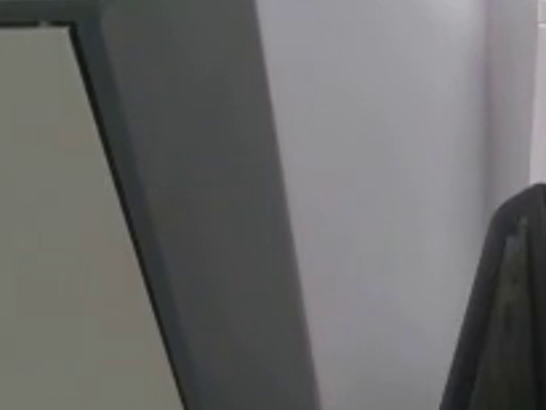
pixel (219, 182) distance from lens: 0.48 m
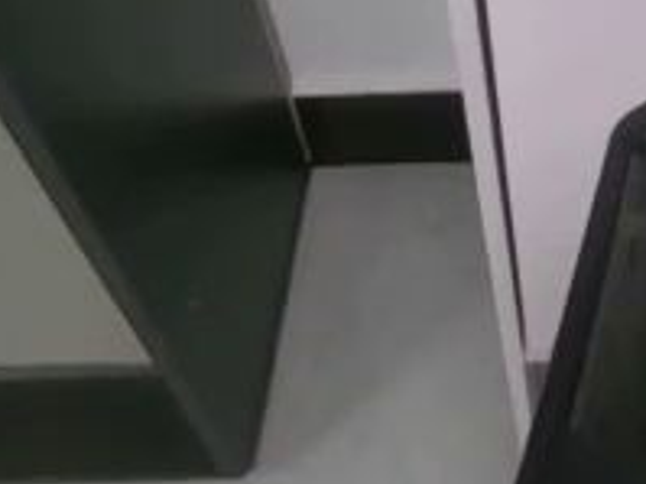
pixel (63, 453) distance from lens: 0.64 m
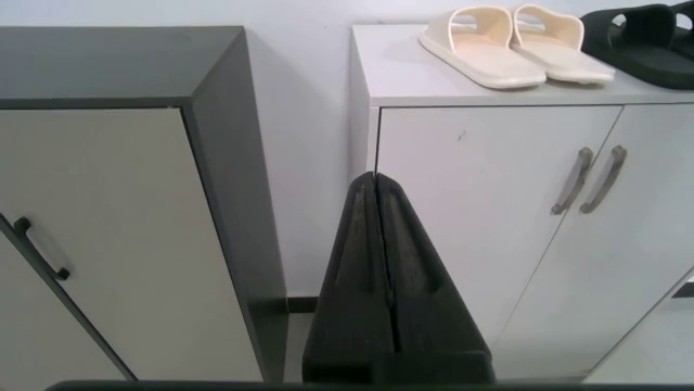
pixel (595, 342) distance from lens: 0.64 m
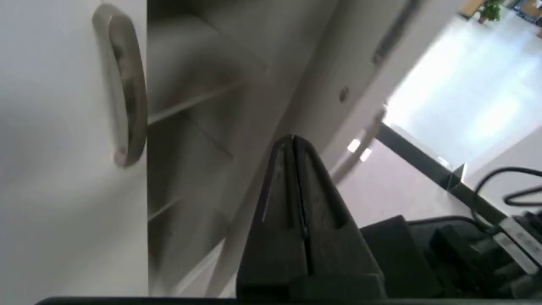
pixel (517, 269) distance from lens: 0.25 m
